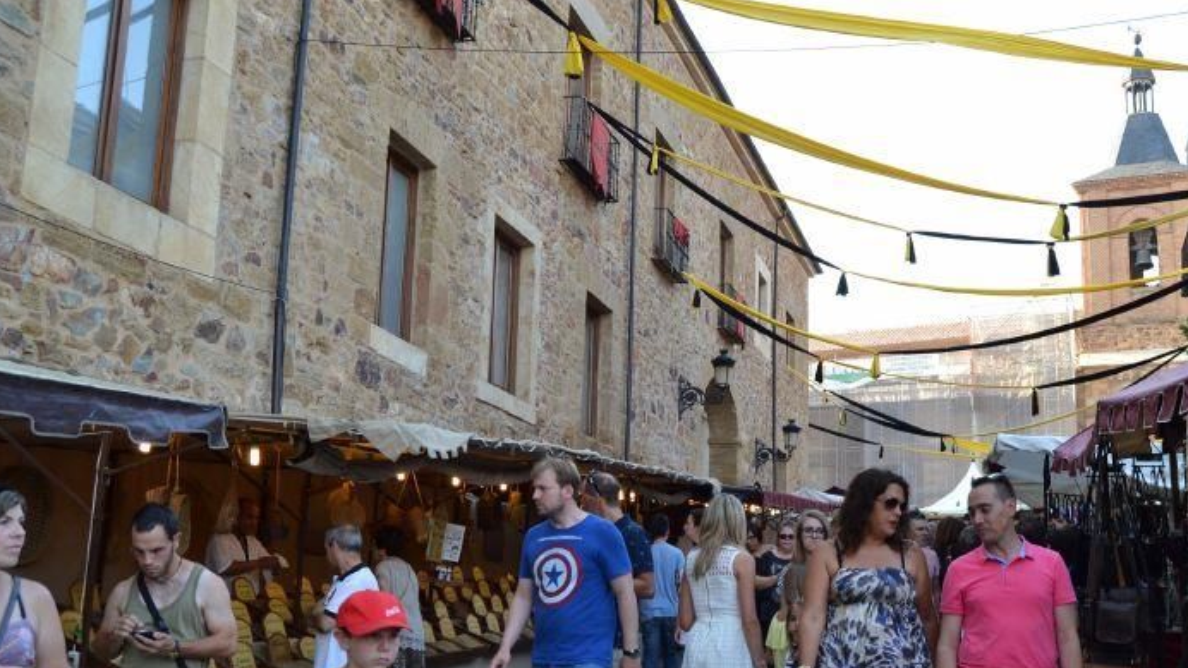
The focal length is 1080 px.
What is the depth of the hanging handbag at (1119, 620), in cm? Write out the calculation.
Edge pixels: (1116, 588), (1116, 645)
Physical size ≈ 28.8 cm
Size in the image = 645 − 588 = 57 px
Distance = focal length × physical size ÷ size in the image = 1080 × 28.8 ÷ 57 = 545.7 cm
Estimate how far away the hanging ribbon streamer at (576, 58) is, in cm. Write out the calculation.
Edge pixels: (573, 31), (573, 79)
Physical size ≈ 30.6 cm
Size in the image = 79 − 31 = 48 px
Distance = focal length × physical size ÷ size in the image = 1080 × 30.6 ÷ 48 = 688.5 cm
